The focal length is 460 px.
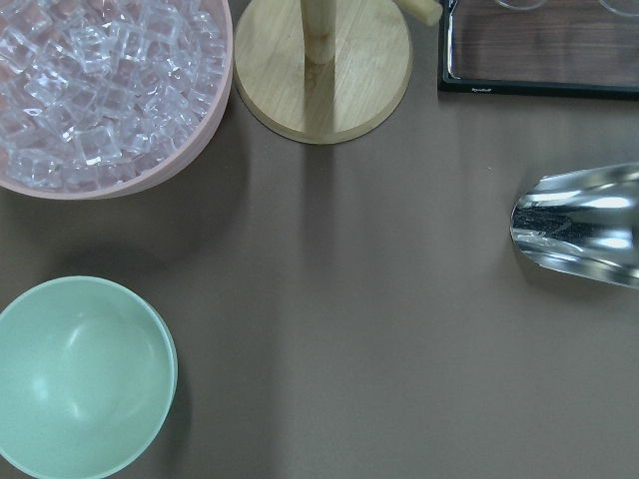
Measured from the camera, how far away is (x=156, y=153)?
1.028 feet

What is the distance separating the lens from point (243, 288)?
371 mm

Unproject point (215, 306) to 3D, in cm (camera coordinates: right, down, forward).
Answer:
(-8.5, 5.5, 37.0)

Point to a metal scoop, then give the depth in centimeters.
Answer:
(579, 225), 35.1 centimeters

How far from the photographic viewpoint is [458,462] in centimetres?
35.6

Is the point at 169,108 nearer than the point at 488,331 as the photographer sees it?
Yes

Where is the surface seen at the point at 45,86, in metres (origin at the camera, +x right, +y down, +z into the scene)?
(-0.201, -0.111, 0.337)

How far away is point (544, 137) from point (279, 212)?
0.750 ft

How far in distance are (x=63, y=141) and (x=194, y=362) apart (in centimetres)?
19.2

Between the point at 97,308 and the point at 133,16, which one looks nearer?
the point at 133,16

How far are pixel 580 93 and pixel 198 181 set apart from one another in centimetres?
32.4

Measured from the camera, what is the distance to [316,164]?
38.2 cm

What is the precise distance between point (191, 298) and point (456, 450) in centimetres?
24.0

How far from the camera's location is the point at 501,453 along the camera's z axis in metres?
0.357

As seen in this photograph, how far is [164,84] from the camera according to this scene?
0.330 m

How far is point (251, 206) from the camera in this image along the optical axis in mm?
378

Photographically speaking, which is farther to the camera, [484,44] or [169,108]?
[484,44]

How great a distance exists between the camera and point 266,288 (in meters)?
0.371
